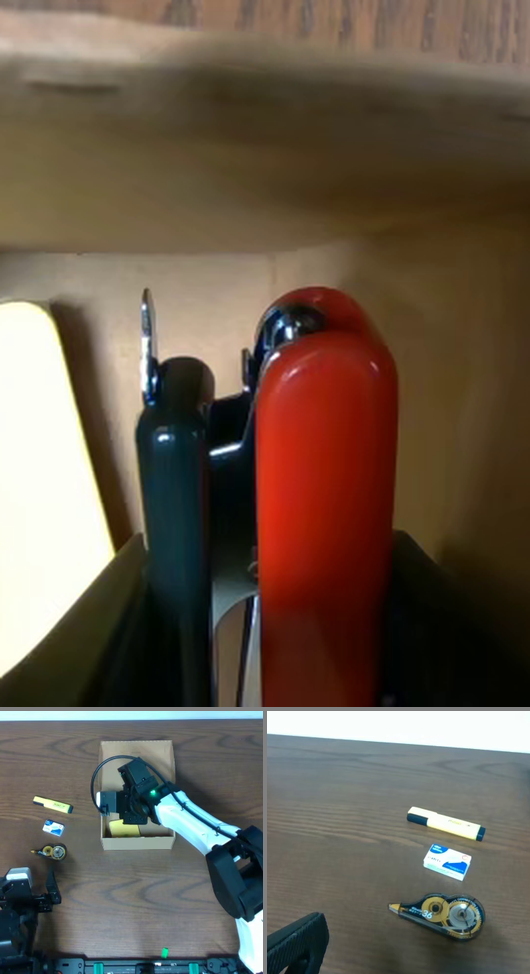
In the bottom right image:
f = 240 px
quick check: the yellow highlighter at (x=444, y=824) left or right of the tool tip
Right
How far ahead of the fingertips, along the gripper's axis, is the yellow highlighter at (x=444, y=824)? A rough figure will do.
0.25 metres
